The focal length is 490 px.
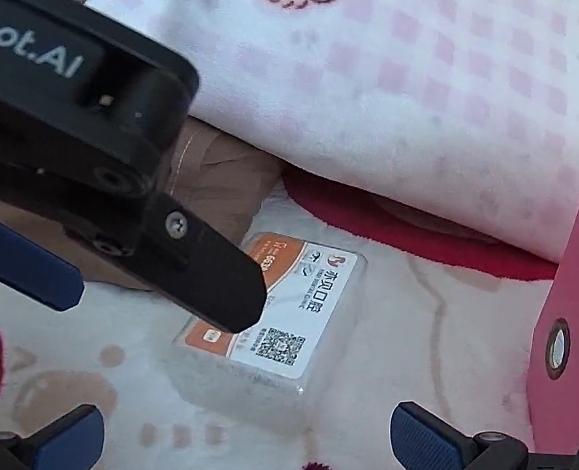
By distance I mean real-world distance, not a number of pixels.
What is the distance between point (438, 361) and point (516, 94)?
0.15 meters

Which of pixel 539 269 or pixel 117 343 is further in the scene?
pixel 539 269

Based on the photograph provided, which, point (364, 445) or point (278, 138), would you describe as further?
point (278, 138)

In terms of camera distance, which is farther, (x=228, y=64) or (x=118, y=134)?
(x=228, y=64)

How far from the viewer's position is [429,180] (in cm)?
25.9

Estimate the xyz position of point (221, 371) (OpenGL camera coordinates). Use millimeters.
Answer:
(-25, -50, -176)

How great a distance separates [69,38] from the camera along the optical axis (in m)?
0.06

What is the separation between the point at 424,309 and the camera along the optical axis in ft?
0.79

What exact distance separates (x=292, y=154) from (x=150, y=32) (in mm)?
105

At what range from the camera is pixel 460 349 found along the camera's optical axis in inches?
8.70

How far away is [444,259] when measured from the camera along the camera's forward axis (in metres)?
0.28

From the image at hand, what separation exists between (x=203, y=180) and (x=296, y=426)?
139 millimetres

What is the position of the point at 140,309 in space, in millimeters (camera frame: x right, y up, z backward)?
(-73, -36, -236)

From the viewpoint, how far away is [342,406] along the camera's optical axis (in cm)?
19.2

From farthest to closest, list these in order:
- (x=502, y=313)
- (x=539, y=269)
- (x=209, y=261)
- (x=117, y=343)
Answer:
(x=539, y=269) → (x=502, y=313) → (x=117, y=343) → (x=209, y=261)

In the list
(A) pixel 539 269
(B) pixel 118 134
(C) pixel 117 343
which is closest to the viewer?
(B) pixel 118 134

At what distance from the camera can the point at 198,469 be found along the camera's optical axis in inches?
6.46

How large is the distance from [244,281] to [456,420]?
0.12 metres

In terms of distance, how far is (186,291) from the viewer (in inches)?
4.38

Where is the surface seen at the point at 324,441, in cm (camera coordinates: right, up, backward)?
(1.4, -7.8, -17.7)

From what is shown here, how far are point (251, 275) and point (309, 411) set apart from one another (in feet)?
0.28

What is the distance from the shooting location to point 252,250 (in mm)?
229

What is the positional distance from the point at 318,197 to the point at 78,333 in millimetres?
176
